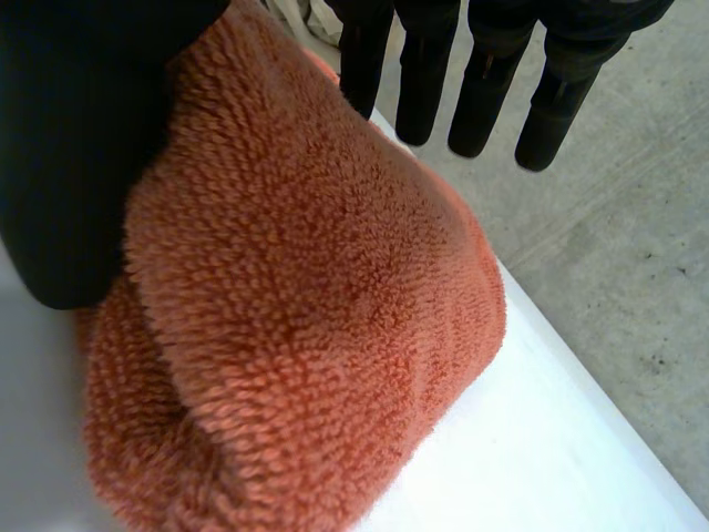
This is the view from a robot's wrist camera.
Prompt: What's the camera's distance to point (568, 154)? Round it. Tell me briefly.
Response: Roughly 63 cm from the viewpoint.

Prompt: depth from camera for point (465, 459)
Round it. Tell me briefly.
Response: Around 18 cm.

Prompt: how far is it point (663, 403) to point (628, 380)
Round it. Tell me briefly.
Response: 4 cm or so.

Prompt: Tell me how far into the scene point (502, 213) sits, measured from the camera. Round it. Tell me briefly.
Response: 67 cm or so.

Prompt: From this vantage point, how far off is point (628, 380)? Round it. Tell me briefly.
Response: About 56 cm.

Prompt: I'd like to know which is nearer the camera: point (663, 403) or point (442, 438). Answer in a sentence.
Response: Point (442, 438) is nearer.

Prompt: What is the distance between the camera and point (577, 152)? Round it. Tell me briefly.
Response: Close to 62 cm.

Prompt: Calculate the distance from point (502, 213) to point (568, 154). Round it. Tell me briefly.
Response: Looks like 12 cm.

